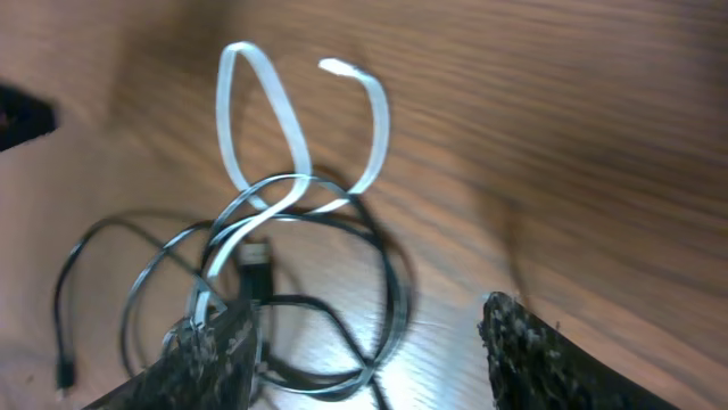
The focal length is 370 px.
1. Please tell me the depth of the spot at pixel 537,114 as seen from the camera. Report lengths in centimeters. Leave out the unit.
18.3
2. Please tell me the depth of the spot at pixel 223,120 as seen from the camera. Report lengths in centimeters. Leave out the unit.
25.6
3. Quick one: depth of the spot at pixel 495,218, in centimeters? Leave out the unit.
18.5
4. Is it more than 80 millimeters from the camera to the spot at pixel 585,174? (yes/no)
yes
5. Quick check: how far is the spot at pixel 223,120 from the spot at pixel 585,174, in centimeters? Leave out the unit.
22.2
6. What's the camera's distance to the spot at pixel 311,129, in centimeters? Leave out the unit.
22.9
